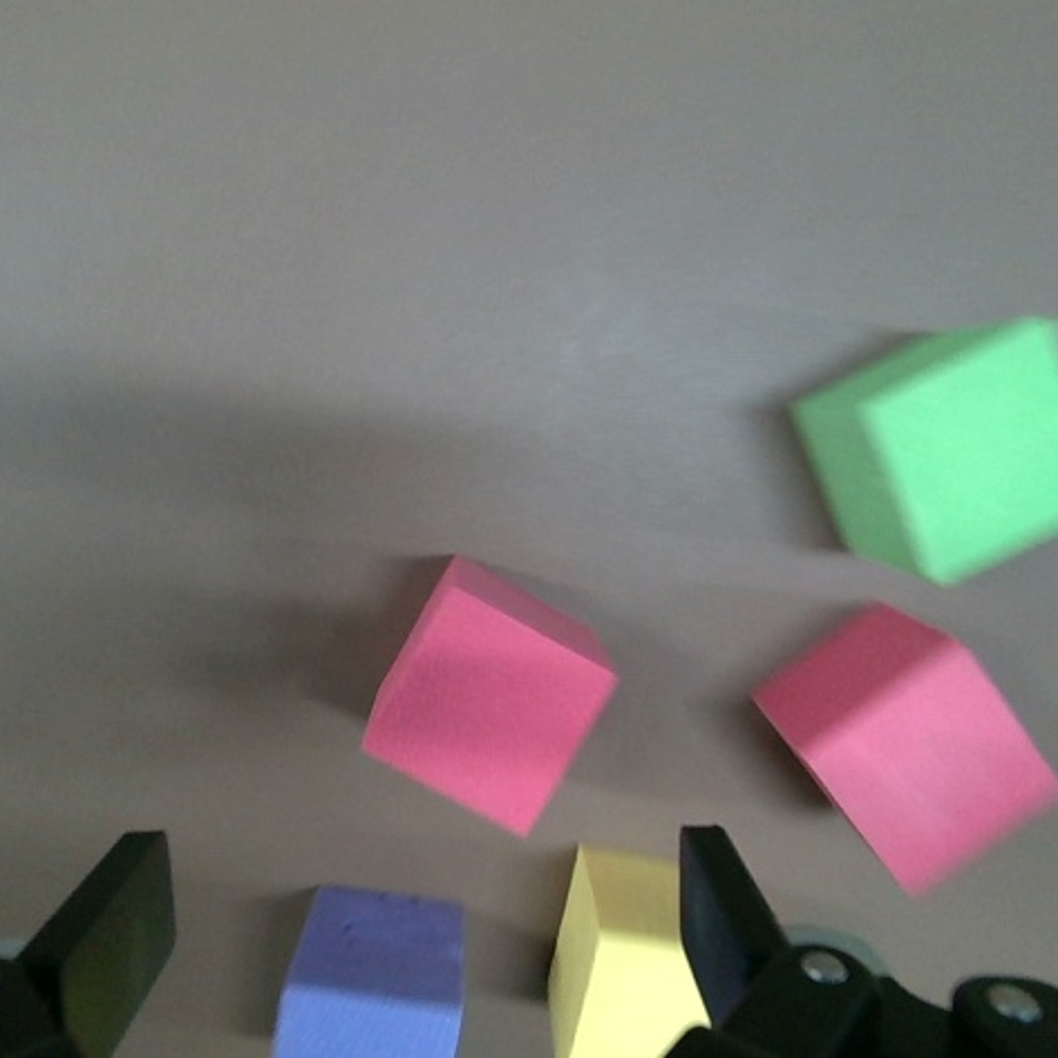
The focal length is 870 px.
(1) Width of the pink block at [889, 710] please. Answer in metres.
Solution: 0.060
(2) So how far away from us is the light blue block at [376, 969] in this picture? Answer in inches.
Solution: 11.4
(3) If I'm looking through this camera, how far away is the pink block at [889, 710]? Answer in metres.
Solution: 0.262
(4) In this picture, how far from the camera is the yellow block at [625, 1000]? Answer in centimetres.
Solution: 27.3
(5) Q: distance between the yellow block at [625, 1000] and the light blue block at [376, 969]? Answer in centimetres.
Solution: 8.3
